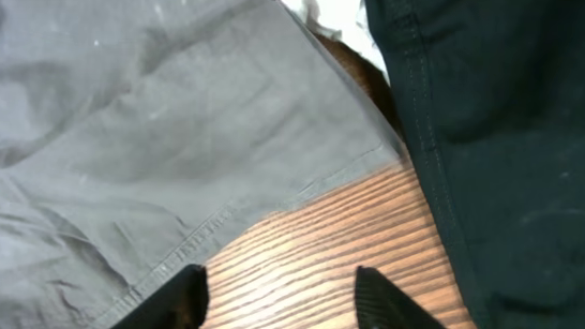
Could you estimate how far point (510,262) is from the camera in centimeters?
22.5
In three-dimensional space, how far apart are point (357,21) and point (530,121) in centimeters?
11.0
Distance between point (531,163) and point (510,262) please
Give it in centimeters.
6.7
What depth does the camera see point (0,300) at in centimeters?
34.6
